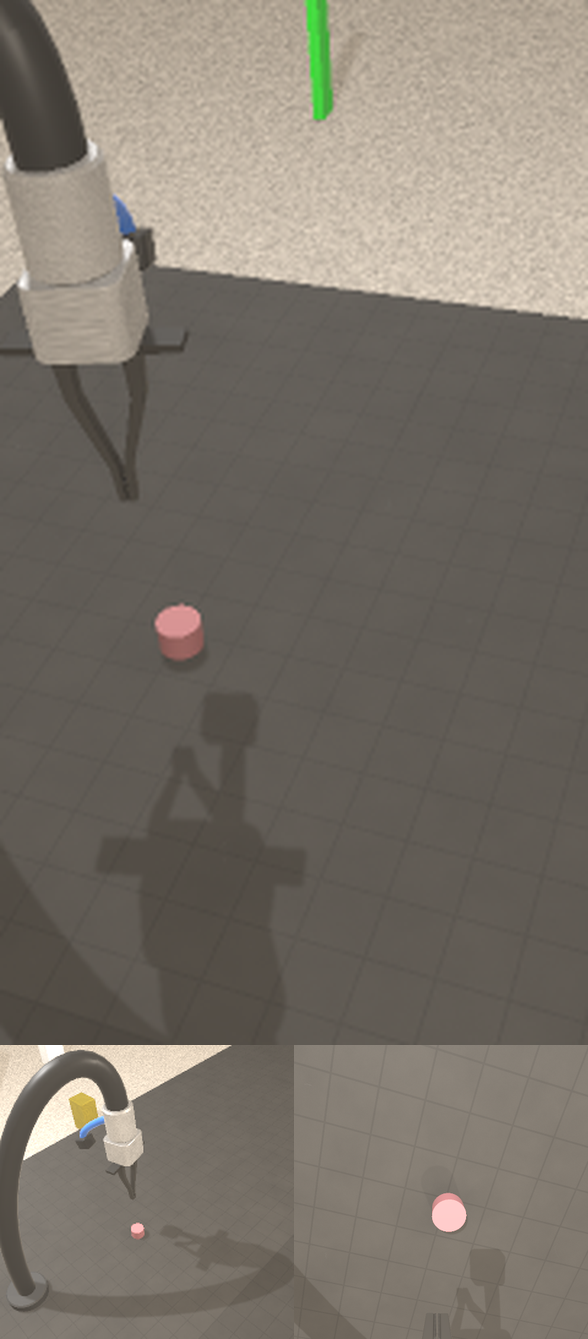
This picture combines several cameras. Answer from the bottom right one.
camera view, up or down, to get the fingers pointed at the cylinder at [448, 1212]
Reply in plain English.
Up, toward the cylinder at [448, 1212].
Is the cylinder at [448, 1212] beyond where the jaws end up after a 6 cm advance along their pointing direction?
Yes.
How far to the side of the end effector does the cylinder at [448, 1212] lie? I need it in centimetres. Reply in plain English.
Best guess: 1.0 cm right.
